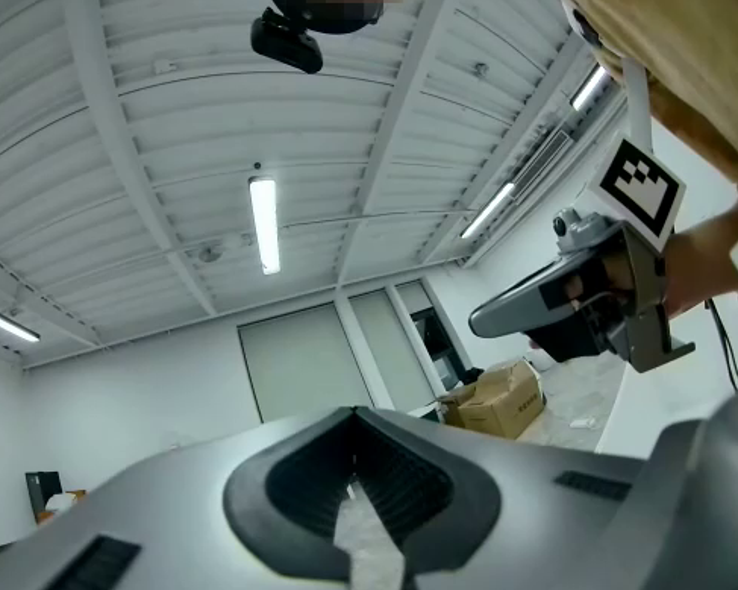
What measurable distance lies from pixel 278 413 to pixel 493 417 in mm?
2546

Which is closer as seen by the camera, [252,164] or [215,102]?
[215,102]

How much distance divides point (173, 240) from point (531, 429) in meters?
3.78

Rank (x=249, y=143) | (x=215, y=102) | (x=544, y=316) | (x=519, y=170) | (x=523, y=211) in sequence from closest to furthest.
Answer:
(x=544, y=316) → (x=215, y=102) → (x=249, y=143) → (x=519, y=170) → (x=523, y=211)

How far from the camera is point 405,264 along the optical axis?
160.40 inches

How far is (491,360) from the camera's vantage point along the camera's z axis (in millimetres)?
3926

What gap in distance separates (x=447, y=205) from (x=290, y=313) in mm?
2838

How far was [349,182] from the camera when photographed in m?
2.10

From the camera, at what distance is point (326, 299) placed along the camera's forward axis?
3.59 meters

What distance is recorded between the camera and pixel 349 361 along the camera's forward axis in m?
3.33

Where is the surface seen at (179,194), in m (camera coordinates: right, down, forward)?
(-1.445, -0.787, 1.350)

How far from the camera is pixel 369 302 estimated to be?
3.89 meters

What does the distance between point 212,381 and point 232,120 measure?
114.74 inches

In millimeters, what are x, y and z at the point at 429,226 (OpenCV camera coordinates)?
(960, -1071, 3498)

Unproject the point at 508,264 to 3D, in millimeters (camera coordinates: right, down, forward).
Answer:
(2771, -601, 4212)

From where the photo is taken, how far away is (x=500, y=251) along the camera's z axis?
4284mm

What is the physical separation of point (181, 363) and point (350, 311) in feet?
8.53

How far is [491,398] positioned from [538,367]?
210.4cm

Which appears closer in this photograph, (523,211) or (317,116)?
(317,116)

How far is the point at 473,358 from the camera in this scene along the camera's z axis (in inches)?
151.31

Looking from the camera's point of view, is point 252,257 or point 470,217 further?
point 470,217

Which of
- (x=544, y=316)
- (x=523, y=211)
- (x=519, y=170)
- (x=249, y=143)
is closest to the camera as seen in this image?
(x=544, y=316)

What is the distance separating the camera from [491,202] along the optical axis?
2922mm
